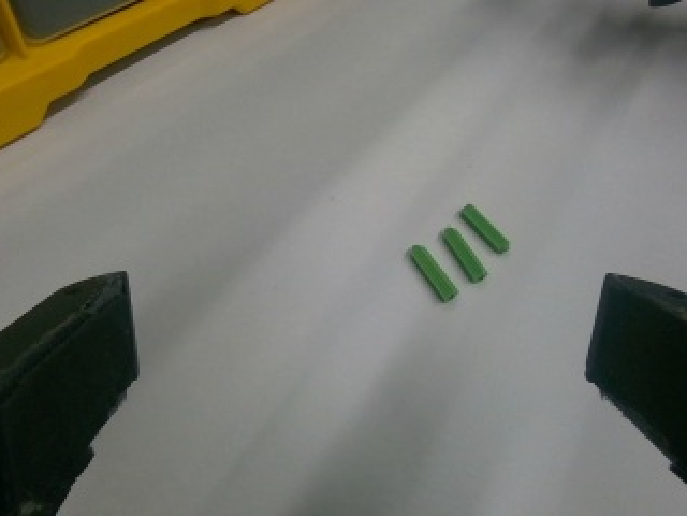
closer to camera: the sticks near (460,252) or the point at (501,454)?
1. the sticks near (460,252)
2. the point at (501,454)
2
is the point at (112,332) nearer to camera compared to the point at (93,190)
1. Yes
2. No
1
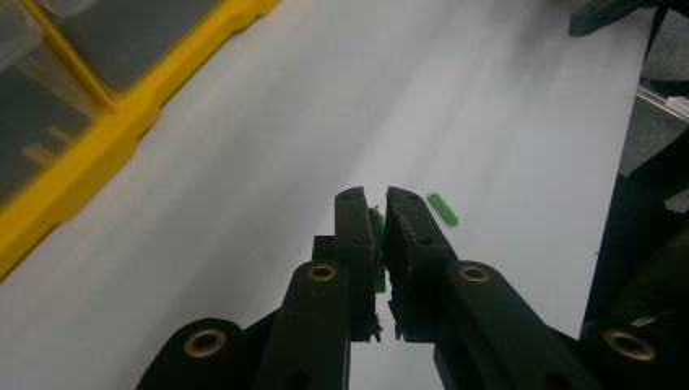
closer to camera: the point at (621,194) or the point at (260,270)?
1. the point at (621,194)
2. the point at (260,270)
2
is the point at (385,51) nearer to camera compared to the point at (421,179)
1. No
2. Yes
1
